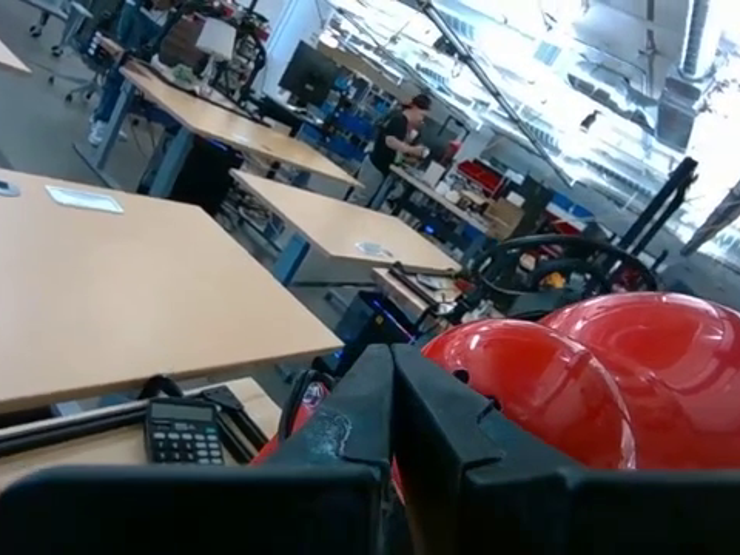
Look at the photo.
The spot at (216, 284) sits 131.3 centimeters from the camera.
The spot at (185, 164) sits 304.5 centimeters from the camera.
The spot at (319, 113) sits 477.1 centimeters from the camera.
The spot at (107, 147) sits 338.5 centimeters from the camera.
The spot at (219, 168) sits 321.6 centimeters from the camera.
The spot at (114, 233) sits 122.7 centimeters from the camera.
